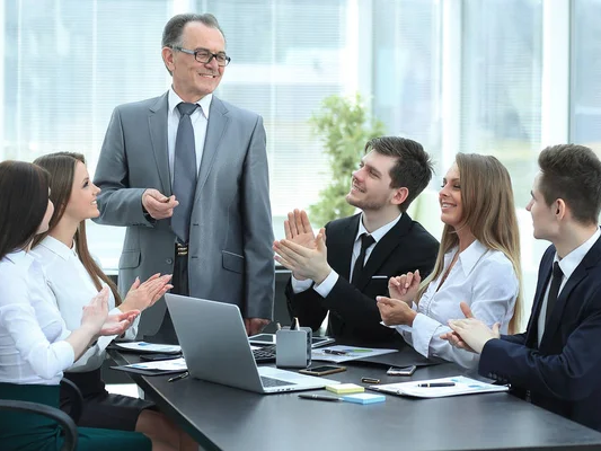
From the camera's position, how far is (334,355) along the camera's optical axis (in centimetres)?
514

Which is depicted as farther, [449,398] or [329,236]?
[329,236]

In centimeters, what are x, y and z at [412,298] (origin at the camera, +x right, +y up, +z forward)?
(39, -25, 558)

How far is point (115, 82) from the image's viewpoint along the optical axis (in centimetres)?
1392

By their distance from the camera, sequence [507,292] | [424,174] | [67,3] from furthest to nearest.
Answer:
[67,3] → [424,174] → [507,292]

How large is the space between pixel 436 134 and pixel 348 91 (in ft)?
3.24

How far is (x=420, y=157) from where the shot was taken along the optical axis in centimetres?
632

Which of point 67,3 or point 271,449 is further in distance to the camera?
point 67,3

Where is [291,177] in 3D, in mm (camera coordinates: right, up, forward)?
(-82, 436, 14610)

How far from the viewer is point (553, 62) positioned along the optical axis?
1006cm

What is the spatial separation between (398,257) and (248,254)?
609mm

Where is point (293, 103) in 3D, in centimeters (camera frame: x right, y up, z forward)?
(-6, 111, 1453)

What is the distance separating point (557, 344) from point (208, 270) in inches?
79.4

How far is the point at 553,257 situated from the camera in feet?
15.4

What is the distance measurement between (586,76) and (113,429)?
532 centimetres

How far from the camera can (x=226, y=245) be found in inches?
243

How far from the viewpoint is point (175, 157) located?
624cm

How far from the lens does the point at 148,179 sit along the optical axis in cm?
621

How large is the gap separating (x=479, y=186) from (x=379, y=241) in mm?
646

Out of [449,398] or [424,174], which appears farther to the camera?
[424,174]

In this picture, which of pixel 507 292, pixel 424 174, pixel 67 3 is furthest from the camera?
pixel 67 3

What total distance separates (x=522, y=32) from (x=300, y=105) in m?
3.81

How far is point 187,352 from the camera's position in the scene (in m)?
4.65
